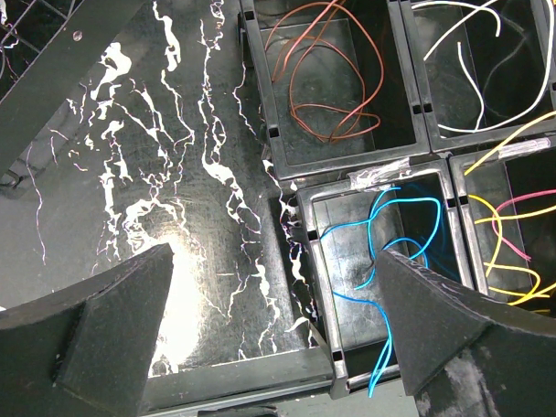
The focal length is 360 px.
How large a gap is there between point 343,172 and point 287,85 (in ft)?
0.406

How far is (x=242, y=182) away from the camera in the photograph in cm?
33.1

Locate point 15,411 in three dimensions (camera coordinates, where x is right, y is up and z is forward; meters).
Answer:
(-0.046, -0.035, 0.062)

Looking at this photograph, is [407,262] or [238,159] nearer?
[407,262]

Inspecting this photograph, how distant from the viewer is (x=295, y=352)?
33.3 cm

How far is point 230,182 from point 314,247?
0.376 ft

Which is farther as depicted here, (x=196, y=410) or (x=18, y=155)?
(x=196, y=410)

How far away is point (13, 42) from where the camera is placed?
31.5 centimetres

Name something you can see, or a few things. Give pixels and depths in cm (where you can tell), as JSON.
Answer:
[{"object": "thin blue cable", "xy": [404, 239]}, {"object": "brown cable", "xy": [325, 80]}, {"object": "black white-veined counter", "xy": [170, 171], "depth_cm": 32.5}, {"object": "white cable", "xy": [474, 84]}]

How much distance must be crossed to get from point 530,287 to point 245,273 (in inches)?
11.13

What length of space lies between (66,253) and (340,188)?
24.4cm

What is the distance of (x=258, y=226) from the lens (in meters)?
0.331

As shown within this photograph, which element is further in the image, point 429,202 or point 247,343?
point 247,343

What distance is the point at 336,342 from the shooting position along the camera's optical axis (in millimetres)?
255

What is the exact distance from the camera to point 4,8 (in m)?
0.316

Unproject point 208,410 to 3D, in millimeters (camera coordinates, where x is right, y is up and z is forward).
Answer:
(-64, -183, 321)

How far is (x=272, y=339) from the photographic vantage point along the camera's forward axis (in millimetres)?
327

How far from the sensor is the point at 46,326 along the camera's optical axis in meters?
0.066
